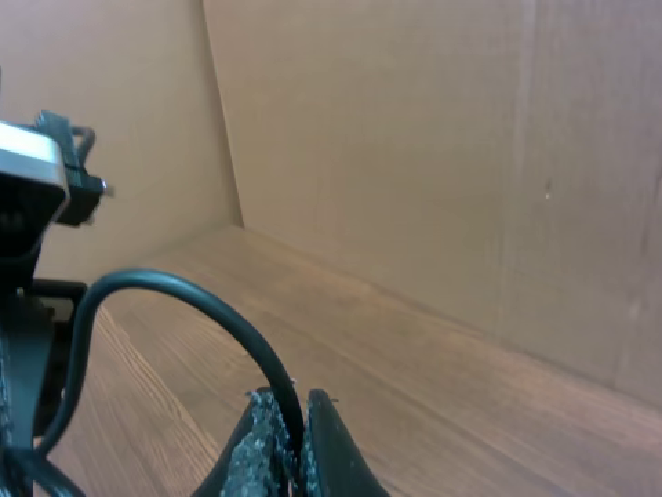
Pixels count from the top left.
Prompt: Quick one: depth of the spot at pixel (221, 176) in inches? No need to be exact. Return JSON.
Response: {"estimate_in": 43}

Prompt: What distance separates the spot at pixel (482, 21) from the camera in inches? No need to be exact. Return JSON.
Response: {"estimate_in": 19}

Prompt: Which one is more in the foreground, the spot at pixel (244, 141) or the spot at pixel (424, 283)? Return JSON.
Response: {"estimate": "spot at pixel (424, 283)"}

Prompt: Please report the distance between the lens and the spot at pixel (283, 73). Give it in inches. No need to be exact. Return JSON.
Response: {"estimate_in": 30}

